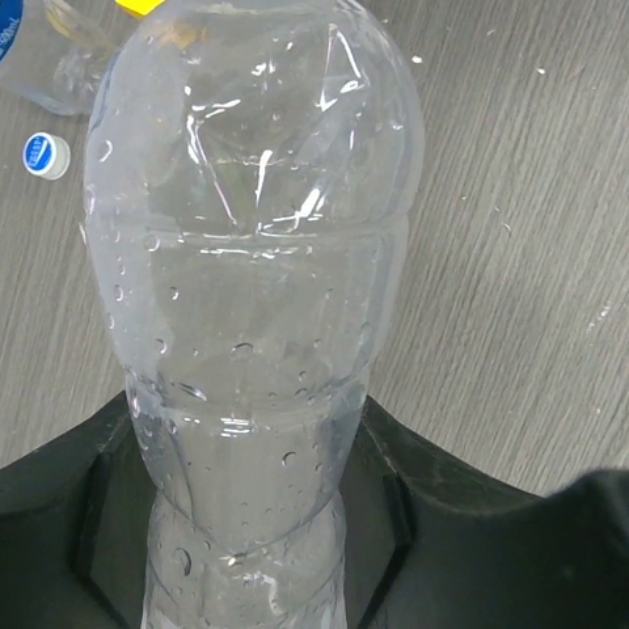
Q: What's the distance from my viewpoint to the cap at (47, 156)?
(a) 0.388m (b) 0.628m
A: (a)
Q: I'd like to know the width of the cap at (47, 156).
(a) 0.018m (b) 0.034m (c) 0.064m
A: (b)
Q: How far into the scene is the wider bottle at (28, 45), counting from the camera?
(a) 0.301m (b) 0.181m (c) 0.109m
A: (a)
